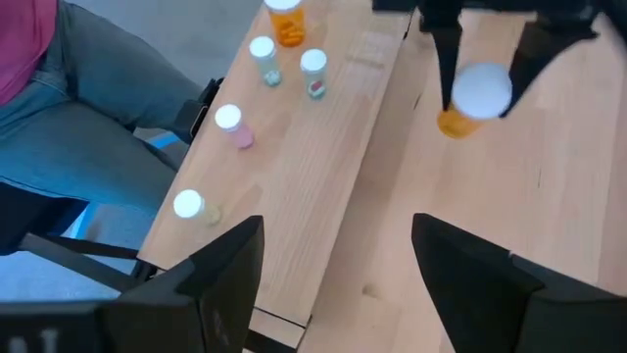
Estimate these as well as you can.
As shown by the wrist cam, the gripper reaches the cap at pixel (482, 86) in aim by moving up.
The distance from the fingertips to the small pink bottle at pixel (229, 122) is 9 in.
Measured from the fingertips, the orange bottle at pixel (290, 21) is 13 in away.
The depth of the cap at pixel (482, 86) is 10 in.
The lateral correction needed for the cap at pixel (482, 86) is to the right.
